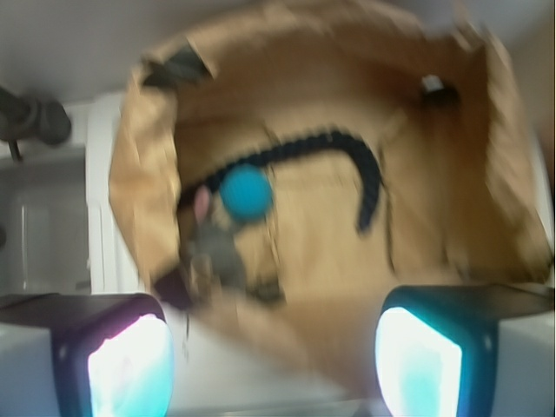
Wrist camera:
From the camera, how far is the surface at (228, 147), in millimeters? approximately 262 mm
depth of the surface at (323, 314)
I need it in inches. approximately 9.0 in
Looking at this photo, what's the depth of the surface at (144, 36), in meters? approximately 0.219 m
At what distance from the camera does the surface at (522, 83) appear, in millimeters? approximately 243 mm
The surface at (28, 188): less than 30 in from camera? yes
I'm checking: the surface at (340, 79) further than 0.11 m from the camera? yes
